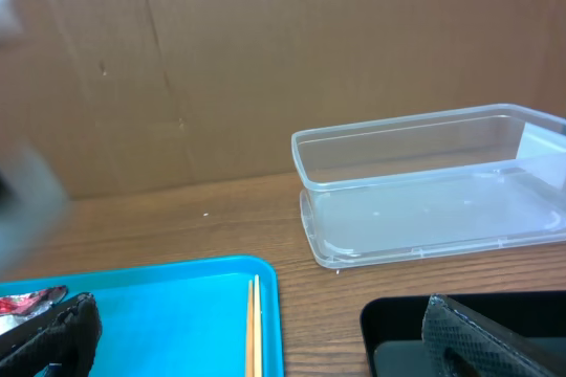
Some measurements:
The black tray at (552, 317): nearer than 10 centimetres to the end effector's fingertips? no
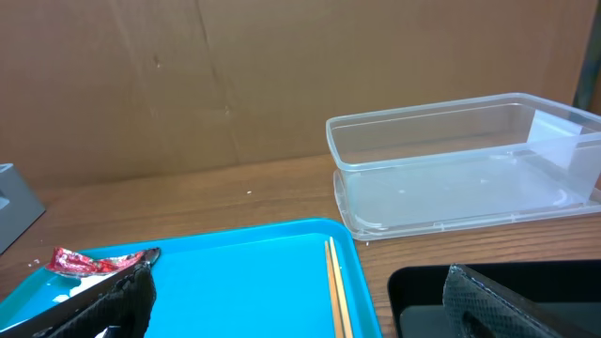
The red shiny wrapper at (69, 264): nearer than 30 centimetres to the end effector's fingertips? no
